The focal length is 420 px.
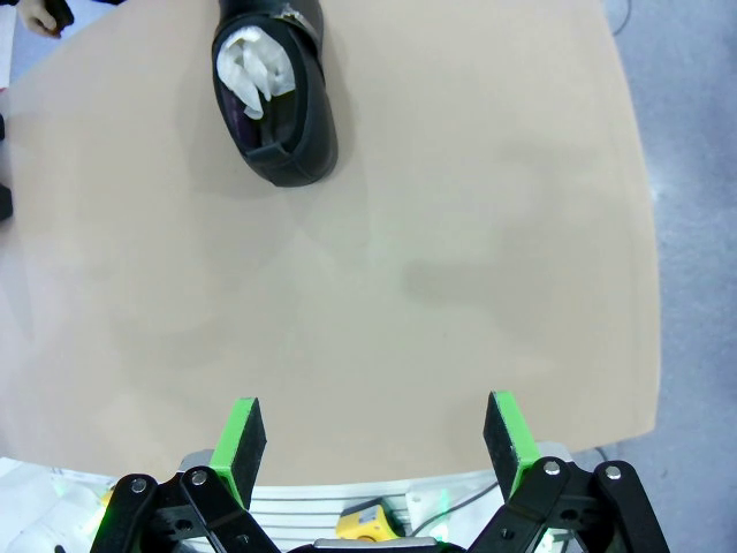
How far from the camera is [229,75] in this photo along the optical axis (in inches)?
10.55

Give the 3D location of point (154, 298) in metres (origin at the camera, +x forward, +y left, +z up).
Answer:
(0.409, 0.228, -0.014)

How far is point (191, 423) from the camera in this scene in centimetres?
43.3

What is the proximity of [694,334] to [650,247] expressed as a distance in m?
1.203

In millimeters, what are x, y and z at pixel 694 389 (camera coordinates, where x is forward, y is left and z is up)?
(1162, -1192, -379)

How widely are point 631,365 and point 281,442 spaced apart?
14.48 inches

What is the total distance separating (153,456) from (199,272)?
0.260 metres

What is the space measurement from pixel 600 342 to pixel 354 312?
23.5cm

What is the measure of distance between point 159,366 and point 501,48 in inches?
18.68

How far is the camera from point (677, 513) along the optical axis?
1254 mm

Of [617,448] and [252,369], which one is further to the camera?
[617,448]

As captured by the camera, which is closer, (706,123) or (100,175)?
(100,175)

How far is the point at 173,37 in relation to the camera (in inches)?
13.92

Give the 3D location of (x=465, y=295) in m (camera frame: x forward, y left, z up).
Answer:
(0.362, -0.086, -0.008)

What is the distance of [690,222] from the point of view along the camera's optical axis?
1.070 meters

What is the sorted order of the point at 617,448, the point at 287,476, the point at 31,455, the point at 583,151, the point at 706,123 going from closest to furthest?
1. the point at 583,151
2. the point at 287,476
3. the point at 31,455
4. the point at 706,123
5. the point at 617,448

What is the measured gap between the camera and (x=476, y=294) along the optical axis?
1.184ft

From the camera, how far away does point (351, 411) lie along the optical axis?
0.399 meters

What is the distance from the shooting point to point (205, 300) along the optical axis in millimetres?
400

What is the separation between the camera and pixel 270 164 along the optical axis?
0.923ft

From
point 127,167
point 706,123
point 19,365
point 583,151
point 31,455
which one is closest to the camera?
point 583,151

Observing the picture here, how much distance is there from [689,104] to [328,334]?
4.613ft

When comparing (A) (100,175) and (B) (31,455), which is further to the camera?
(B) (31,455)
